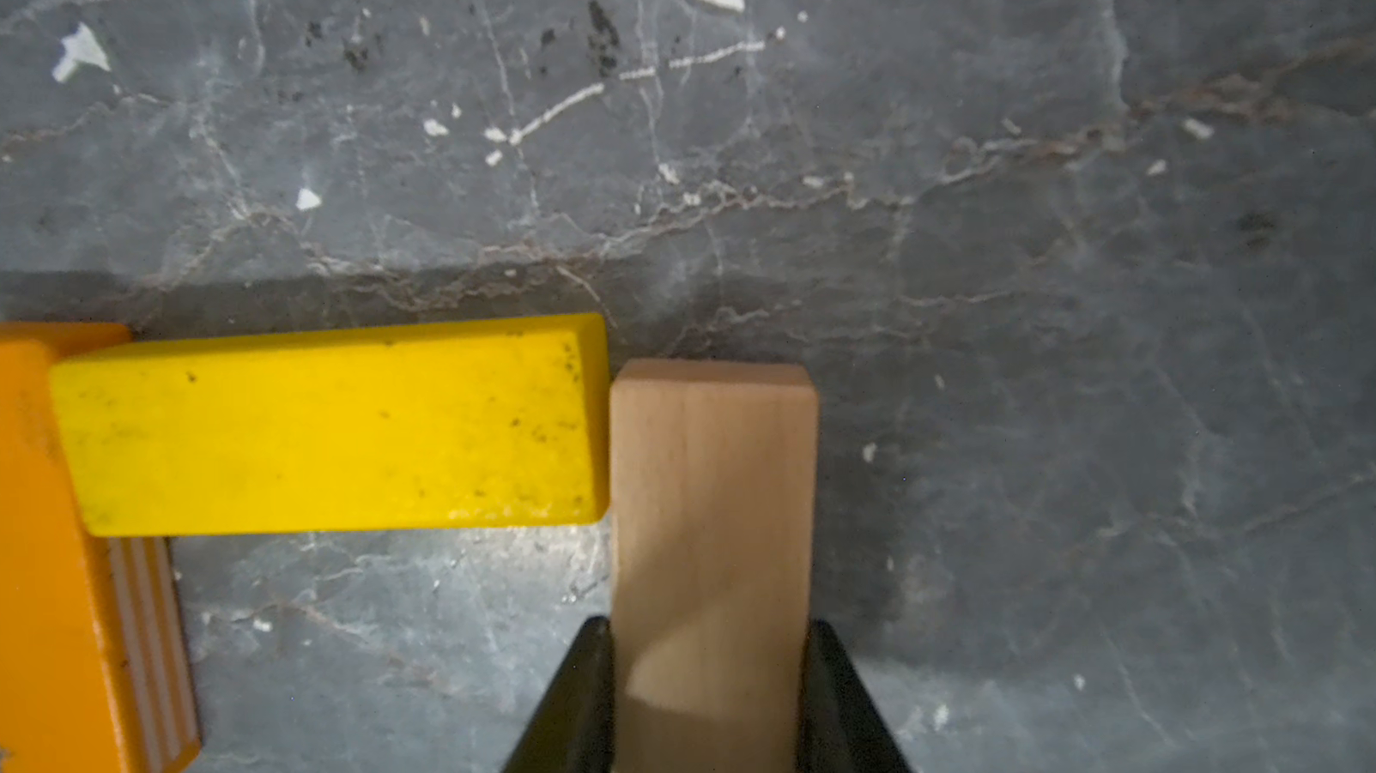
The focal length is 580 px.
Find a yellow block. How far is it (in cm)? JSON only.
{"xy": [430, 425], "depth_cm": 8.9}
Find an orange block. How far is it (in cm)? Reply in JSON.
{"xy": [69, 600], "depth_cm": 10.2}
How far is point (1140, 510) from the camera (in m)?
0.10
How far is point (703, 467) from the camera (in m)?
0.08
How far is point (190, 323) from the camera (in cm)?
10.6
